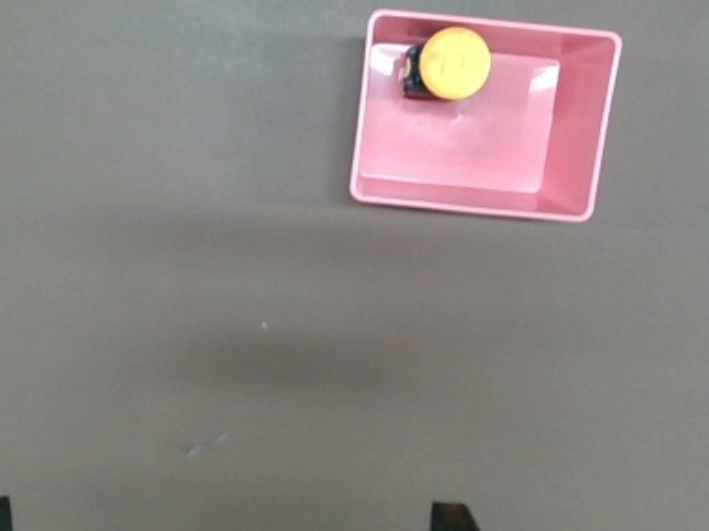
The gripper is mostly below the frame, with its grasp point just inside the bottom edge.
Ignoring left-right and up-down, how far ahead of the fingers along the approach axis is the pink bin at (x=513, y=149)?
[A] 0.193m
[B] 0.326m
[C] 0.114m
B
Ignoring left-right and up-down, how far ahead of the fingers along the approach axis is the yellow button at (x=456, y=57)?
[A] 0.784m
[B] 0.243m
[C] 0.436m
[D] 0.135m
B
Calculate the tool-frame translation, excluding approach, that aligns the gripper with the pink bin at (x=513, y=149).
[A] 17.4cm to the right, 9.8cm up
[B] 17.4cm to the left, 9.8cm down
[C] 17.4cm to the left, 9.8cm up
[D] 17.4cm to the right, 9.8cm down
A
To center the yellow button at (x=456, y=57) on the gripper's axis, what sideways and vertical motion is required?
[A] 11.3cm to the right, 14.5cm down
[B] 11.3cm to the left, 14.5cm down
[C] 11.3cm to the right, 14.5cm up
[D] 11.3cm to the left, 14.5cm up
C
